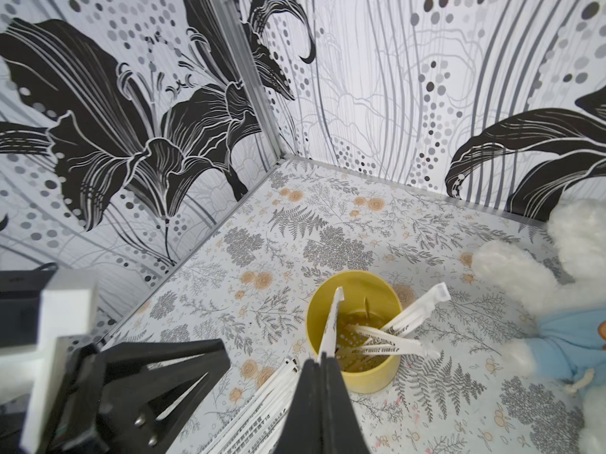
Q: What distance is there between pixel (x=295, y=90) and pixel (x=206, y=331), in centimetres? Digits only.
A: 56.5
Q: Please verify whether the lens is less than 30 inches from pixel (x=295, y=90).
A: Yes
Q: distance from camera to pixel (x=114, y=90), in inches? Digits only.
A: 20.1
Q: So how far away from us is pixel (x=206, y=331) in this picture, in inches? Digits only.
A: 20.3
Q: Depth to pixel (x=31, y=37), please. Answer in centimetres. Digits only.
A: 41.7
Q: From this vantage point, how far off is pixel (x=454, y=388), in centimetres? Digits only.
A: 34.6
